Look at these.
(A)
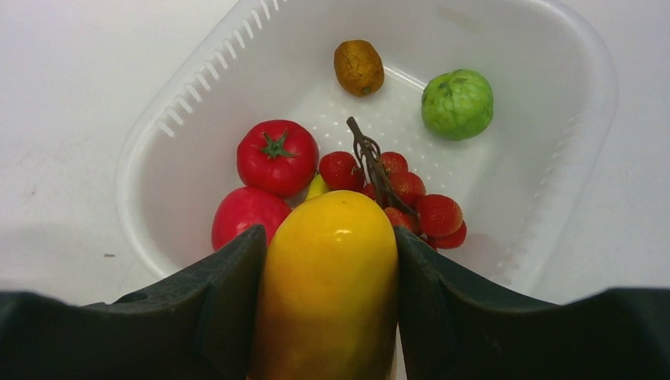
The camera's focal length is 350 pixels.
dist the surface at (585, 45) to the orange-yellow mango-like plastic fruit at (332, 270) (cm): 28.8
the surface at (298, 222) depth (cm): 11.4
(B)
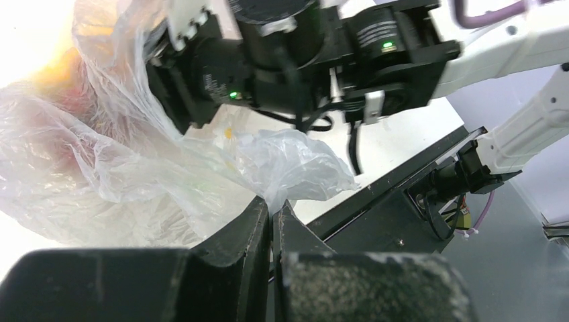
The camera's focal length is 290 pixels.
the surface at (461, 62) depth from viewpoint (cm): 20.2
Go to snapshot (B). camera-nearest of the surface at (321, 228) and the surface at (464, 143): surface at (321, 228)
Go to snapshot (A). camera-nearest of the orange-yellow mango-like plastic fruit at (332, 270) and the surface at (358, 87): orange-yellow mango-like plastic fruit at (332, 270)
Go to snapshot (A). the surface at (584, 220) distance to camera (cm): 37.5
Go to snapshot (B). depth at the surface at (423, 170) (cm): 61.0
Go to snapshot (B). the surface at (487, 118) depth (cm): 75.0
